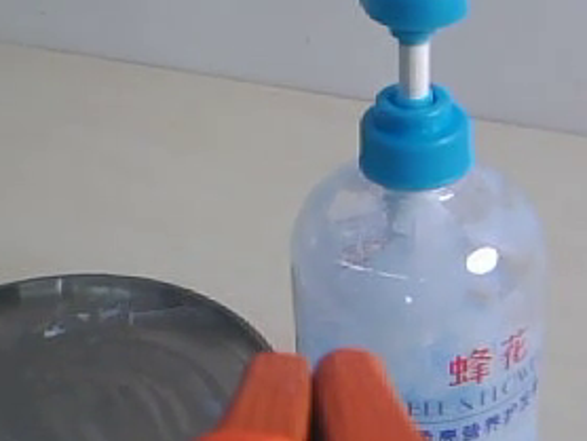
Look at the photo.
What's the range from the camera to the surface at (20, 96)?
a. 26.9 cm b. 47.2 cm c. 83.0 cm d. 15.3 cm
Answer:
c
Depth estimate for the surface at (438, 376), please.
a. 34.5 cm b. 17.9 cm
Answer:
a
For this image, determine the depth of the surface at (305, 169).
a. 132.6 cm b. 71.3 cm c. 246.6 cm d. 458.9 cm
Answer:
b
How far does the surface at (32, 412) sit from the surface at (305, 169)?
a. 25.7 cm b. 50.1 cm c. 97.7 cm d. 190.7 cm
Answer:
a
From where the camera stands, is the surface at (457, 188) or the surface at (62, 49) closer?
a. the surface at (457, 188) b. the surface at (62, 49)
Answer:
a
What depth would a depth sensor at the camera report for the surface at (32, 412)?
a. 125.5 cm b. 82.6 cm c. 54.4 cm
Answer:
c
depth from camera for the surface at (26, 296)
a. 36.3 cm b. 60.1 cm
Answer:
b
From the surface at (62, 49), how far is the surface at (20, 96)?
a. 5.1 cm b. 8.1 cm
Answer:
b
